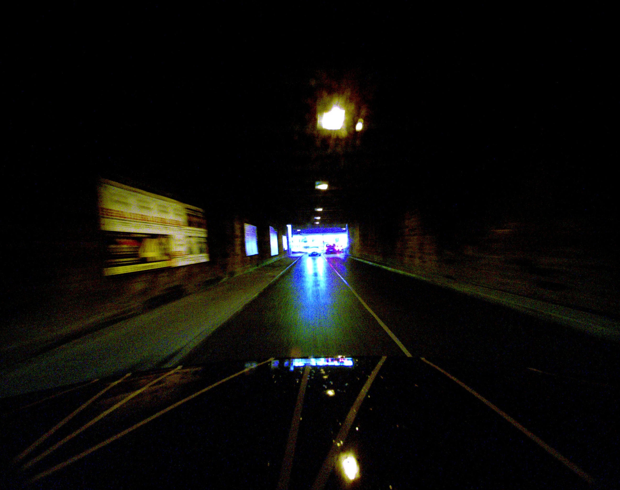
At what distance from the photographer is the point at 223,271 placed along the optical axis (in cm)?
888

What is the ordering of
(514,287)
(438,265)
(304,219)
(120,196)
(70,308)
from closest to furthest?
(70,308) → (120,196) → (514,287) → (438,265) → (304,219)

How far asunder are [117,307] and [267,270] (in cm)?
985

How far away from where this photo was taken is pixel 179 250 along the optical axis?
6.00m

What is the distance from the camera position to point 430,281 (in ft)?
26.9

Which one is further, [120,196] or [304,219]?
[304,219]

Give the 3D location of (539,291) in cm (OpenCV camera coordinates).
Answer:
(499, 95, 476)

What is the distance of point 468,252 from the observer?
6864mm

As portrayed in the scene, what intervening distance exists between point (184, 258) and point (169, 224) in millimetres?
1038

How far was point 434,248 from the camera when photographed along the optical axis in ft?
29.2

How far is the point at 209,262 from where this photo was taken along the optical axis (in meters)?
7.70

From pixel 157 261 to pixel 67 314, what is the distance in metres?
2.00

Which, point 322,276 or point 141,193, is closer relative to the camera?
point 141,193

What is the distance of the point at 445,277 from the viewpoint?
8152mm

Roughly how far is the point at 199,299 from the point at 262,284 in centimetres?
270

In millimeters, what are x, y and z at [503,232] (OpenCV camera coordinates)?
(4986, -376, 5638)

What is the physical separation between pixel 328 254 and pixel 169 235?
28.8m

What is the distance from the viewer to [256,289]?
7850 millimetres

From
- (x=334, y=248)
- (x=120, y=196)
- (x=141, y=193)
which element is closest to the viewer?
(x=120, y=196)

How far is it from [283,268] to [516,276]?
38.1 ft

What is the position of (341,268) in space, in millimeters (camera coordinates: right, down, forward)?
(2105, 1423, 15115)

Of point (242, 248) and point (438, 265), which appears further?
point (242, 248)

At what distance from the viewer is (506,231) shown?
559cm
